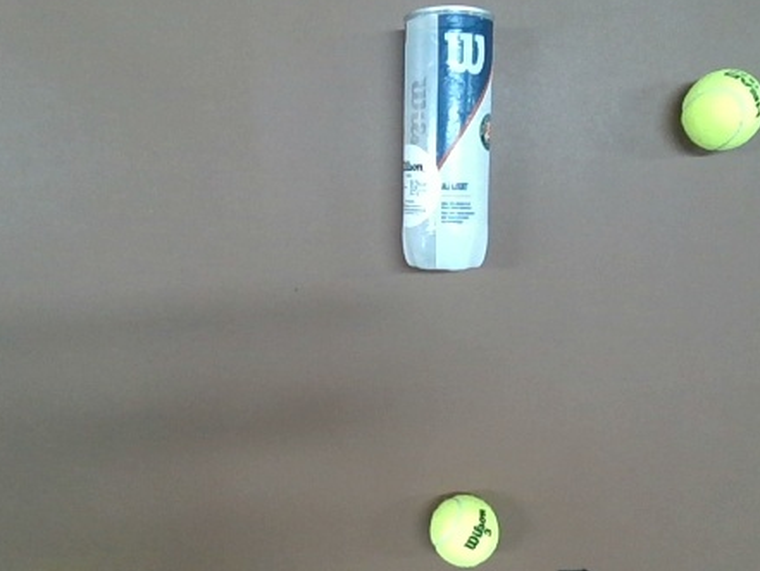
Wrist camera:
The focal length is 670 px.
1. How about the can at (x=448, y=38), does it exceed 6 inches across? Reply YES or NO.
NO.
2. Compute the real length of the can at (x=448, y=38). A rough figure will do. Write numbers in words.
Eight inches.
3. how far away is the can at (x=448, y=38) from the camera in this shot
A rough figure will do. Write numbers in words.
Twenty-one inches.
